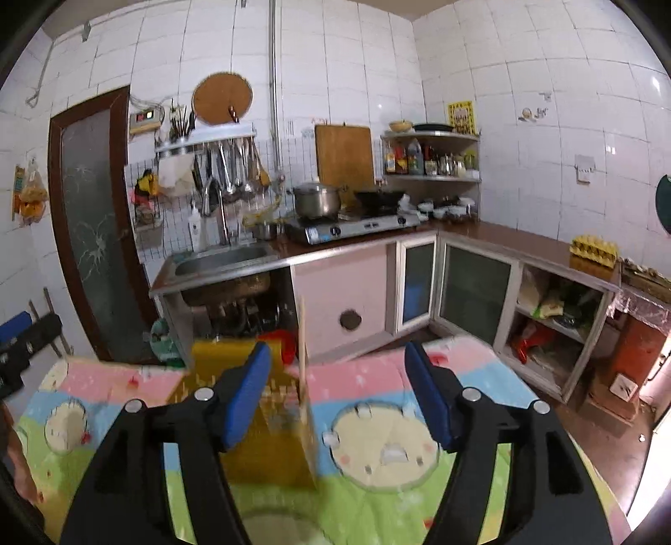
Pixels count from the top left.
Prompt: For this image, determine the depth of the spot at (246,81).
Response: 117 cm.

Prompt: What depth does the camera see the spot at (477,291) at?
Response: Maybe 130 cm.

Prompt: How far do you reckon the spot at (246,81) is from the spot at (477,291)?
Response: Looks like 184 cm.

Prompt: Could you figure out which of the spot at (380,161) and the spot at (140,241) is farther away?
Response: The spot at (380,161) is further.

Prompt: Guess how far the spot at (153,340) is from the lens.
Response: 111 cm, roughly.

